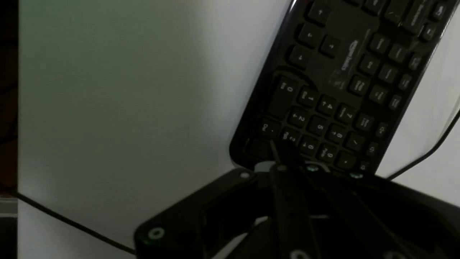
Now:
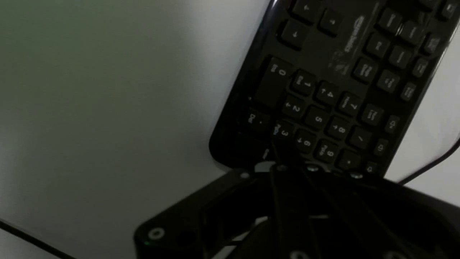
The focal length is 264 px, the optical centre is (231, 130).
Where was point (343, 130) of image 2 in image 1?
[341, 135]
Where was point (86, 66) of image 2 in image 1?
[128, 87]
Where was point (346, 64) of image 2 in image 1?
[343, 81]
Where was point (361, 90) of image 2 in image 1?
[355, 101]
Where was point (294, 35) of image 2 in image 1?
[299, 58]
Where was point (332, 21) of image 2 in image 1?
[331, 46]
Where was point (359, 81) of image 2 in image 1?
[354, 95]
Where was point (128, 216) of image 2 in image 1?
[162, 209]
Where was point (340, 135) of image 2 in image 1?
[338, 139]
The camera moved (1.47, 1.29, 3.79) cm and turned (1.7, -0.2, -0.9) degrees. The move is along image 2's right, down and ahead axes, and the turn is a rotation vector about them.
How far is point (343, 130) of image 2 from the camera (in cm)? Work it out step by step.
Match in image 1: (341, 135)
Lens distortion: small
With the camera's turn undone = (341, 135) rotated by (-1.7, 0.2, 0.9) degrees = (342, 145)
Disparity in y = 145 - 130 = 15 px
Pixels from centre = 145 - 130 = 15 px
Depth = (focal length × move down - pixels from centre × move ahead) / disparity = (264 × 1.29 - 15 × 3.79) / 15 = (340.56 - 56.85) / 15 = 283.71 / 15 = 18.9 cm
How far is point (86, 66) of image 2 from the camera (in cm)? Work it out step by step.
Match in image 1: (128, 87)
Lens distortion: small
With the camera's turn undone = (128, 87) rotated by (-1.7, 0.2, 0.9) degrees = (130, 93)
Disparity in x = 130 - 86 = 44 px
Pixels from centre = 130 - 231 = -101 px
Depth = (focal length × move right - pixels from centre × move ahead) / disparity = (264 × 1.47 - (-101) × 3.79) / 44 = (388.08 - (-382.79)) / 44 = 770.87 / 44 = 17.5 cm
